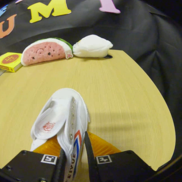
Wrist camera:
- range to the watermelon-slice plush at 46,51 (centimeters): 35
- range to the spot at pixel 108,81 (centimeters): 27
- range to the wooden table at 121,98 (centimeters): 22
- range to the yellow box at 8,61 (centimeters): 35
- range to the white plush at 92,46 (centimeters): 35
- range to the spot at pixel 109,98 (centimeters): 22
